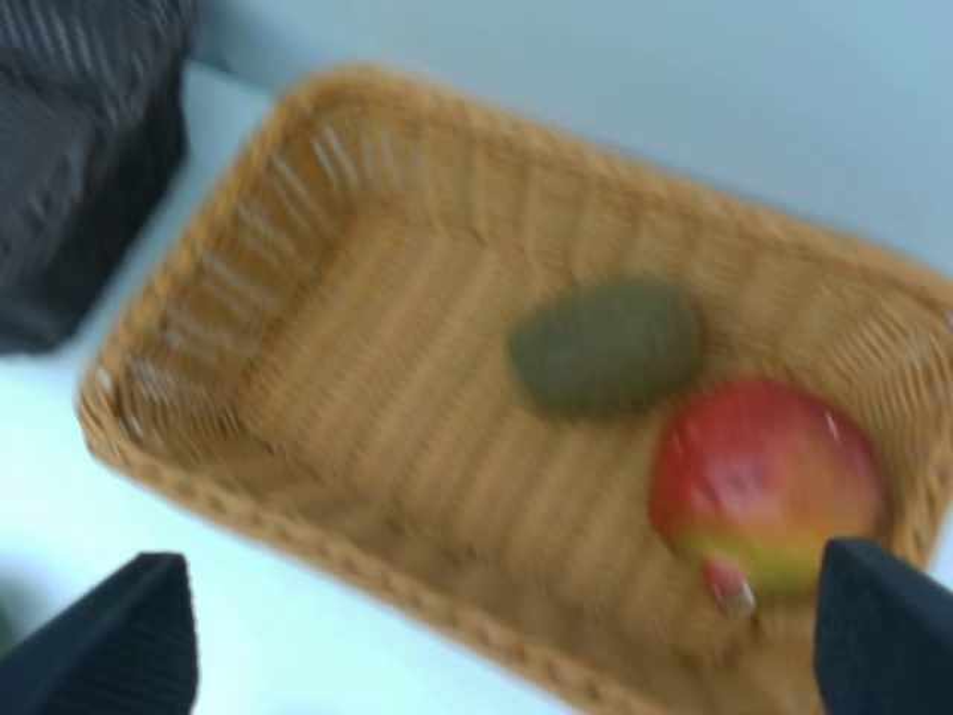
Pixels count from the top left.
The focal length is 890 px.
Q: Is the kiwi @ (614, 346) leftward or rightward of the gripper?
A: right
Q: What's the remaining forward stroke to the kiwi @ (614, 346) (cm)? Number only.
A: 20.9
